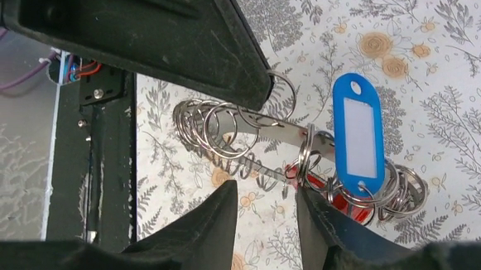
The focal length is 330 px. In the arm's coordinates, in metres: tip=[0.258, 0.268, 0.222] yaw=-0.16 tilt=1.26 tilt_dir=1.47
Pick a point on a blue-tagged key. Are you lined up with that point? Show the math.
Blue-tagged key: pixel (359, 145)
Where the gripper would land if lowered straight down: (310, 239)
Error right in the picture ≈ 0.041 m
Error up in the picture ≈ 0.007 m
Picture right, in the arm's axes = (cos(yaw), sin(yaw)) = (cos(-0.16), sin(-0.16)) = (0.987, -0.159)
Picture up, in the arm's axes = (-sin(yaw), cos(yaw)) = (0.159, 0.987)
Move = error right × picture right + error up × picture up = 0.041 × (0.987, -0.159) + 0.007 × (0.159, 0.987) = (0.042, 0.000) m
Target = tip + move = (0.258, 0.268) + (0.042, 0.000) = (0.300, 0.268) m
Length of the move = √(0.042² + 0.000²) = 0.042 m
Lined up (within 0.02 m)? 0.042 ≥ 0.02, so no
